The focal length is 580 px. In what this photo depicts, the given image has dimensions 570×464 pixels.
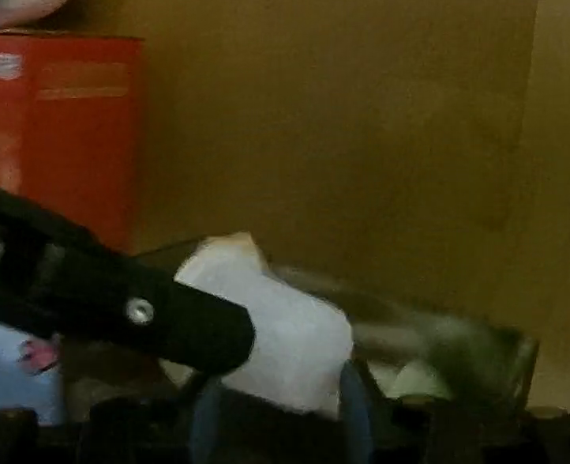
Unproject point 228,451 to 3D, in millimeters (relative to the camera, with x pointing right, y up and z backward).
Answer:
(-22, -86, -219)

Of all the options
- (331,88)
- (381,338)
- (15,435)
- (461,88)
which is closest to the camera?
(15,435)

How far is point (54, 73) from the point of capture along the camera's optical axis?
35.3 cm

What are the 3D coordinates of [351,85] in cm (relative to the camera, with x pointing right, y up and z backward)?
(4.2, 9.2, -36.2)

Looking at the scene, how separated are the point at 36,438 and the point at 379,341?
22.8 cm

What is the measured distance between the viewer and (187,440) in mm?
89

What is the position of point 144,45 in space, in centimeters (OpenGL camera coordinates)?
(-10.2, 13.6, -40.5)

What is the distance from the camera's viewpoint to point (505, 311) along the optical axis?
353 mm

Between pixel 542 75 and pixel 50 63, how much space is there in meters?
0.300

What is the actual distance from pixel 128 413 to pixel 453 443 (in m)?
0.051

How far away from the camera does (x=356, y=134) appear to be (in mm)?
370

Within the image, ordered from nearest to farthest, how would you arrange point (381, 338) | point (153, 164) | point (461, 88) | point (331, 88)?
point (381, 338)
point (461, 88)
point (331, 88)
point (153, 164)

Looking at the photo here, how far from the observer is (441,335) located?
286mm

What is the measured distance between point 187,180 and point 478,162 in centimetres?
21.7

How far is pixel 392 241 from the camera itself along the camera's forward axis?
0.377 m

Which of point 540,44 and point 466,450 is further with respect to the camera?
point 540,44

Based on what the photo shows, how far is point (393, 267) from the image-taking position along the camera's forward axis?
0.382 m

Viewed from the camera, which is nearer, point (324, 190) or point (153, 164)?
point (324, 190)

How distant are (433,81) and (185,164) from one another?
19.8 cm

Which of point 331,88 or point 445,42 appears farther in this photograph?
point 331,88

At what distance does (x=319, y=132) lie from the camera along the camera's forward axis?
1.254ft

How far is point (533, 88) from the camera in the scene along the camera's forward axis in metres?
0.306

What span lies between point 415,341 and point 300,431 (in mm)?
106
